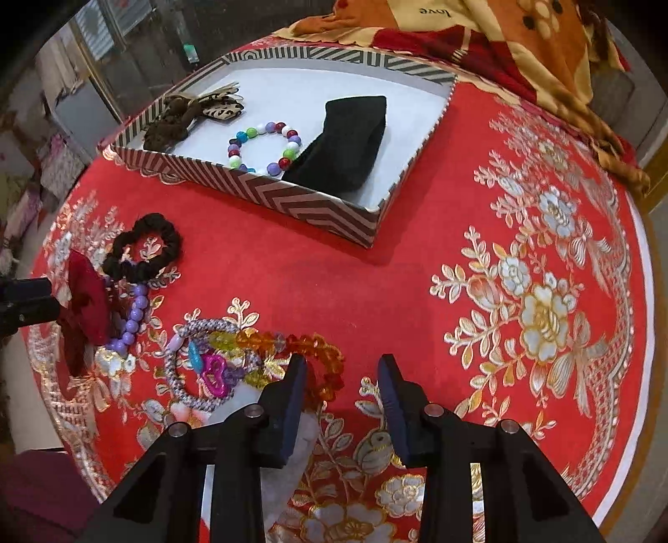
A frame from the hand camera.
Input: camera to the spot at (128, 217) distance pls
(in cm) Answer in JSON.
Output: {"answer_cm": 17.5}
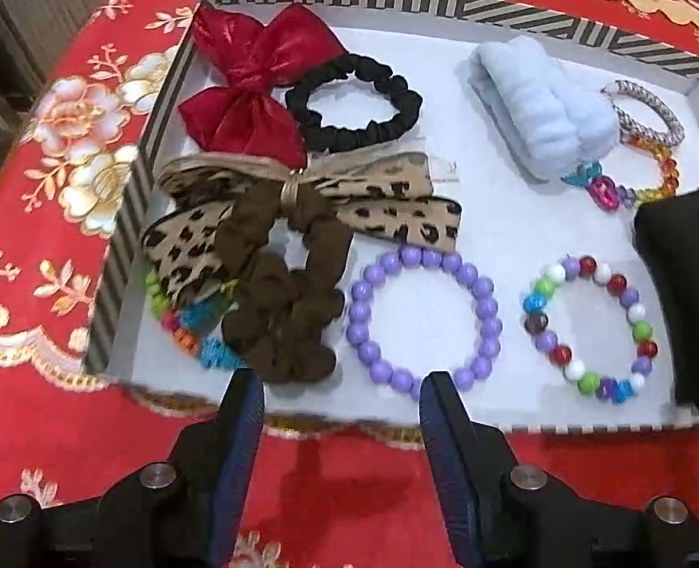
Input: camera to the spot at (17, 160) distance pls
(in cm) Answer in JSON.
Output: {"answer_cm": 21.9}
